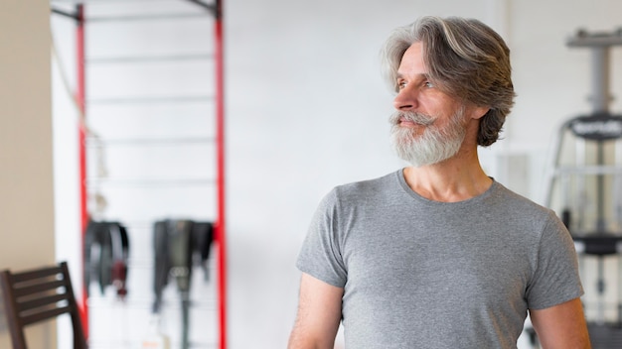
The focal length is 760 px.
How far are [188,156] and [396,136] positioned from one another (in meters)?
3.02

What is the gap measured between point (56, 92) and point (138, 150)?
26.3 inches

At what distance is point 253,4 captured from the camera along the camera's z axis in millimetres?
4473

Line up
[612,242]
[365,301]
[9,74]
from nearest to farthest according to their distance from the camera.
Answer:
[365,301]
[9,74]
[612,242]

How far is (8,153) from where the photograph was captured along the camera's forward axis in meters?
2.57

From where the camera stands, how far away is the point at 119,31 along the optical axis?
4629 millimetres

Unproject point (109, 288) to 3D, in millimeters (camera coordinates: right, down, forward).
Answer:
(-1229, 695, 4652)

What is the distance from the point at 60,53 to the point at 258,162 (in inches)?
56.1

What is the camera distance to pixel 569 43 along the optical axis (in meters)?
3.96

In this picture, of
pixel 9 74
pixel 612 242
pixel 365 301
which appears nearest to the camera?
pixel 365 301

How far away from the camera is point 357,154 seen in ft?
14.4

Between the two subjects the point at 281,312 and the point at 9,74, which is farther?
the point at 281,312

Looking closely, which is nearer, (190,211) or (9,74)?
(9,74)

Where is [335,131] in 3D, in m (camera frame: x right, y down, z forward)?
(0.14, -0.25, 4.41)

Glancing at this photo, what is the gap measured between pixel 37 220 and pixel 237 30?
6.88ft

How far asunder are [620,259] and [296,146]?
194cm

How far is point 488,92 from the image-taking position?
1.69 meters

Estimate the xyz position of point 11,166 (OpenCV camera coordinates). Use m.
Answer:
(-1.02, -0.03, 2.59)

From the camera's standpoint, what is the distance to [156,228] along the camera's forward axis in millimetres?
4180

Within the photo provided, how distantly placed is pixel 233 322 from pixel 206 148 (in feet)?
3.46

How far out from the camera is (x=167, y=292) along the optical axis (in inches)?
181

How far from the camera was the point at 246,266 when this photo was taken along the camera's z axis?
14.8ft
